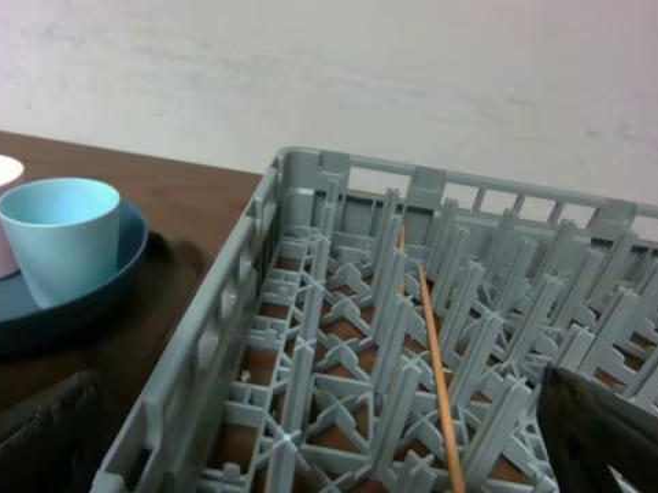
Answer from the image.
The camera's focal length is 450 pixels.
Would a gripper entering from the left border of the photo reach the light blue cup sooner than one entering from the right border? Answer: yes
If the gripper's lateral error is its position minus the light blue cup's, with rightward positive in the camera view, is that error negative or positive? Answer: positive
If you read the photo like a line of English text, does the blue plate seen at column 29, row 326 come before or after the middle? Answer: before
